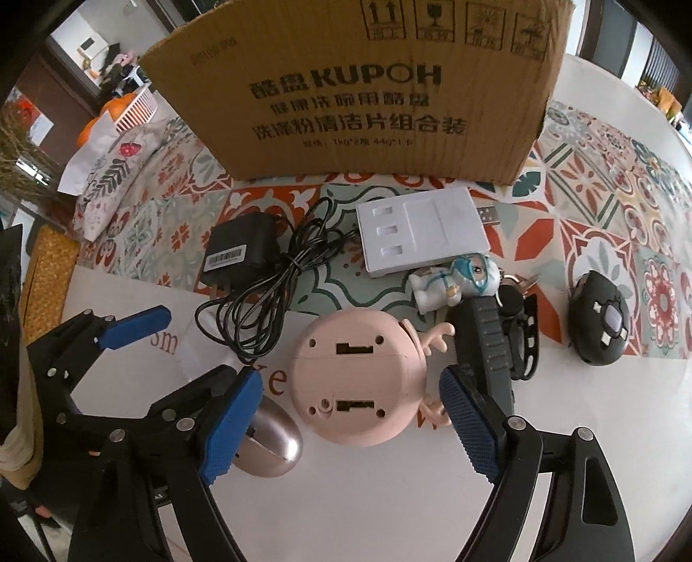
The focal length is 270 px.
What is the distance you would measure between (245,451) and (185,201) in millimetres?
243

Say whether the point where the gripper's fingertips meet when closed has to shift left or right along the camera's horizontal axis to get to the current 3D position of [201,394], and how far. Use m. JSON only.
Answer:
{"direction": "left", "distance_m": 0.062}

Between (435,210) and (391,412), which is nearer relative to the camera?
(391,412)

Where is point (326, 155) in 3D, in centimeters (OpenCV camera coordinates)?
(-1.7, -10.0, 16.8)

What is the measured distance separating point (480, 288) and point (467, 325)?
0.021m

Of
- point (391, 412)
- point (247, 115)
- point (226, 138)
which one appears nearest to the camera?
point (391, 412)

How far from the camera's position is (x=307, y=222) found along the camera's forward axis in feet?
0.568

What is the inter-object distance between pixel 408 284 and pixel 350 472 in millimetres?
121

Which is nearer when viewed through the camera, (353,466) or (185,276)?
(353,466)

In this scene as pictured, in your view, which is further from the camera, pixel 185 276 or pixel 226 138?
pixel 185 276

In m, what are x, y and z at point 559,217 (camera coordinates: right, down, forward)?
(0.158, -0.061, 0.148)

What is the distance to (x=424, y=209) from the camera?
0.500ft

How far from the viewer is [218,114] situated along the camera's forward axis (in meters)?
0.125

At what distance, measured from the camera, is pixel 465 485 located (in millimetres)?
120

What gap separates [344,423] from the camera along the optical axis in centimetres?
11.3

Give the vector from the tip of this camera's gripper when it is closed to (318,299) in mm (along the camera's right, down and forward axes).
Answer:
(-21, -35, 40)

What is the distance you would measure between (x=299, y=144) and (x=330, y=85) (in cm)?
5.7

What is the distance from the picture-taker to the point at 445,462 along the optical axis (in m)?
0.127

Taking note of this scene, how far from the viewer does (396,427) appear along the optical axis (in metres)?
0.111

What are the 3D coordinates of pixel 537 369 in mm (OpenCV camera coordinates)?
(114, 44, 129)

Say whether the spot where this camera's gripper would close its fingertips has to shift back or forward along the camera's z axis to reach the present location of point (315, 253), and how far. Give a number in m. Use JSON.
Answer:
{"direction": "forward", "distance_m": 0.034}

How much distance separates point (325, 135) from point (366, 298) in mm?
108

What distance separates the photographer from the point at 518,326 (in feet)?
0.435

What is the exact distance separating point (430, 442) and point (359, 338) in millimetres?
78

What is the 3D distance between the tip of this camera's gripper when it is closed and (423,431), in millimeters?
58

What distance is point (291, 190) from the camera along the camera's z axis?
0.198 metres

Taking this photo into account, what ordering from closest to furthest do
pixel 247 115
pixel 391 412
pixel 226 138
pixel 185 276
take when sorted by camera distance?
1. pixel 391 412
2. pixel 247 115
3. pixel 226 138
4. pixel 185 276
